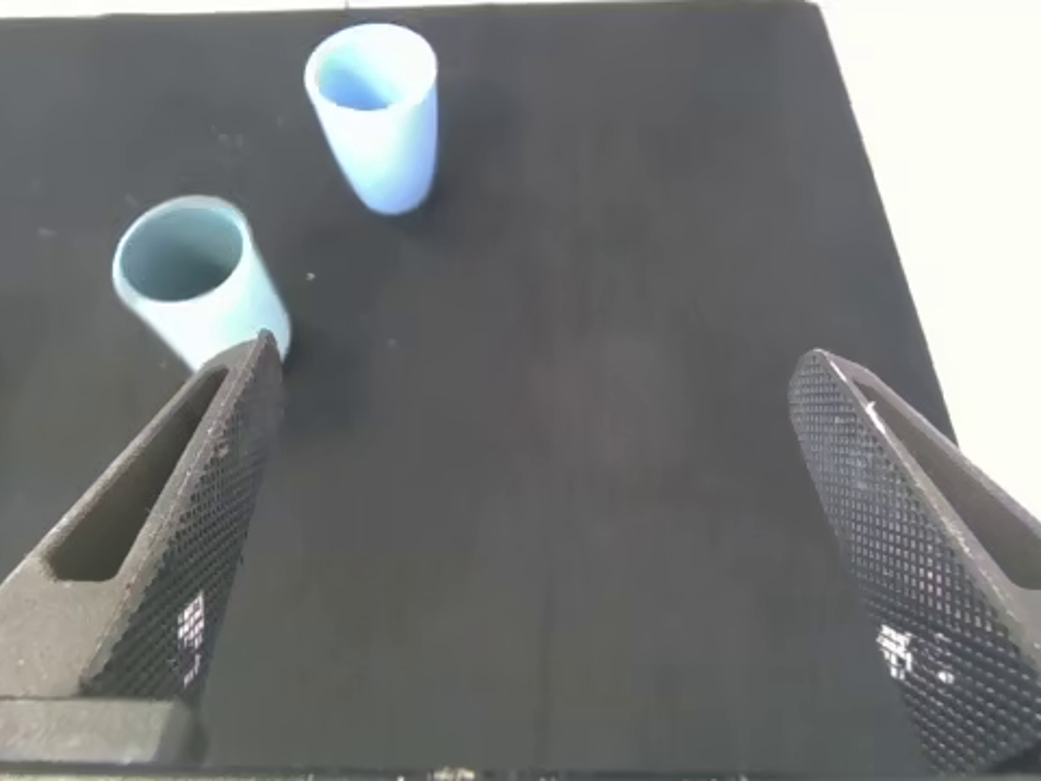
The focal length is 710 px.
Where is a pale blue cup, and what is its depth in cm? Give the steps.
Pixel: (224, 289)
Edges: (139, 316), (262, 262)
Span in pixels = √((262 - 139)² + (316 - 262)²) = 134 px
Real span ≈ 6.7 cm
Depth = focal length · real span / span in pixels = 710 · 6.7 / 134 = 35.5 cm
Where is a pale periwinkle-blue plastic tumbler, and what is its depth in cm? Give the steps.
Pixel: (374, 66)
Edges: (319, 119), (437, 119)
Span in pixels = 437 - 319 = 118 px
Real span ≈ 7.0 cm
Depth = focal length · real span / span in pixels = 710 · 7.0 / 118 = 42.1 cm
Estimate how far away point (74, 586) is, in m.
0.08
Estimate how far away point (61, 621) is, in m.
0.07
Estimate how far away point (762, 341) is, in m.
0.45
